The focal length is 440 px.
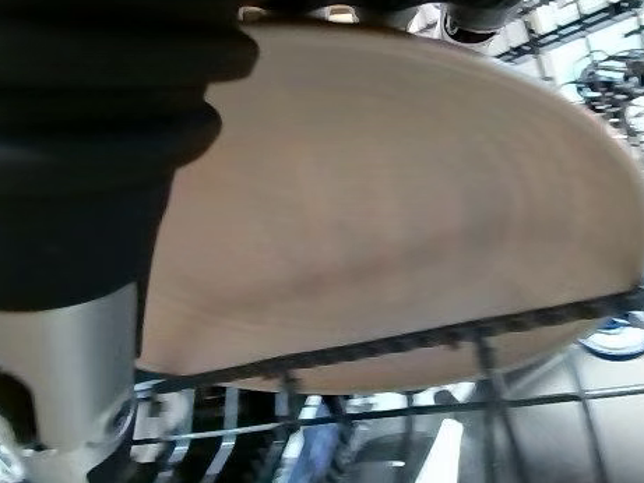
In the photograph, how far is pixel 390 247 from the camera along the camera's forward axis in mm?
168

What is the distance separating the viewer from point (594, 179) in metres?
0.120

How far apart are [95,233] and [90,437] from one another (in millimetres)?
42

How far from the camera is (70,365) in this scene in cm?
7.0

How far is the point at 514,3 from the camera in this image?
0.091 metres

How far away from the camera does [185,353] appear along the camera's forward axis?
9.22 inches

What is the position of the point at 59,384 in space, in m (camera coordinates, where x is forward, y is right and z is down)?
(0.071, -0.042, 0.023)

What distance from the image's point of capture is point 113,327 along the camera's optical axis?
0.236 ft

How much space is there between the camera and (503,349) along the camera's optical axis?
0.201 meters

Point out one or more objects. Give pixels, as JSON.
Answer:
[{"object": "round cream ceramic plate", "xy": [393, 217]}]

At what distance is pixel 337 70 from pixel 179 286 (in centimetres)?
13.6

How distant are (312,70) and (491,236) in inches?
3.35

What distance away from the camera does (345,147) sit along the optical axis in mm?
128

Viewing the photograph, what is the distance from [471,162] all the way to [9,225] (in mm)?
109

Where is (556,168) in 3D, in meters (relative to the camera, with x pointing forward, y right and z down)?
(0.120, 0.063, -0.020)

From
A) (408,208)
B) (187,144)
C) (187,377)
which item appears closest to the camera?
(187,144)

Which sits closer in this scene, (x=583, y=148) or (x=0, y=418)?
(x=0, y=418)

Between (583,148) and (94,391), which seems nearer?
(94,391)
